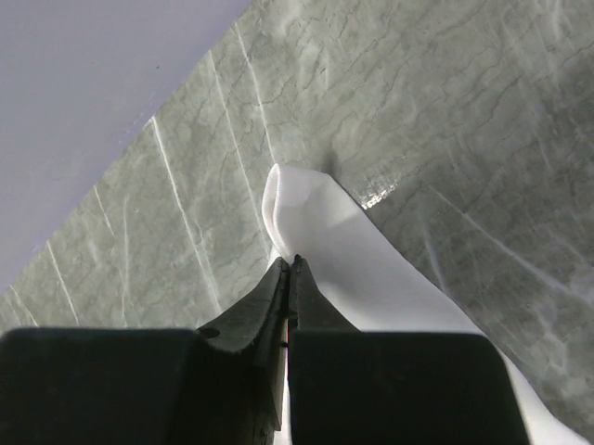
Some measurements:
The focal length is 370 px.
the point at (290, 287) z distance from camera	0.110 meters
estimated 3D distance, the point at (11, 247) to the point at (575, 247)	0.309 meters
viewer distance to the point at (575, 247)	0.107 meters
the point at (11, 247) camera depth	0.242 meters
camera-nearest of the point at (566, 20) and the point at (321, 130)	the point at (566, 20)
sensor-to-point at (483, 36) distance	0.105 meters
direct distance the point at (321, 130)–the point at (290, 287)	0.061 meters
real distance the point at (566, 20) to the point at (528, 154)	0.035 meters
